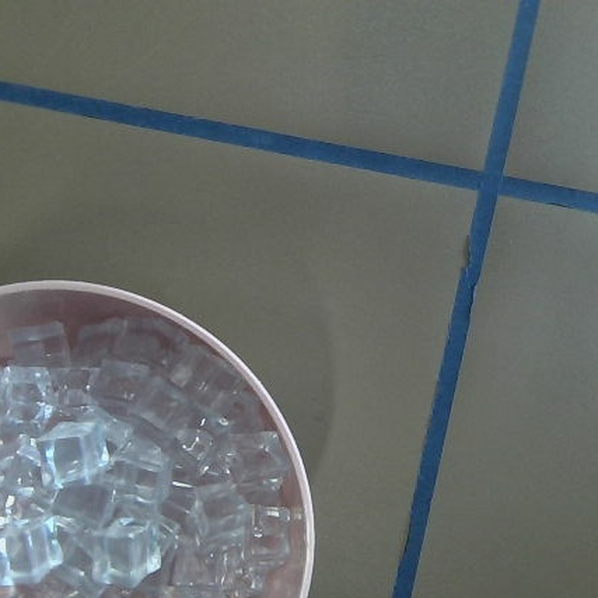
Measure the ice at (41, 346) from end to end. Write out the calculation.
Actual size ≈ 2.4 cm
Edges: (14, 351), (67, 343)
Apparent size = √((67 − 14)² + (351 − 343)²) = 54 px
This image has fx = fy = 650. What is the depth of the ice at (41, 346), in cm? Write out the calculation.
Depth = focal length × actual size / apparent size = 650 × 2.4 / 54 = 28.9 cm
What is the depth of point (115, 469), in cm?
29.5
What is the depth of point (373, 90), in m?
0.335
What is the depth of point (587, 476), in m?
0.342
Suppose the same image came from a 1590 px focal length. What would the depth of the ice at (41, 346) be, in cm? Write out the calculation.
Depth = focal length × actual size / apparent size = 1590 × 2.4 / 54 = 70.7 cm
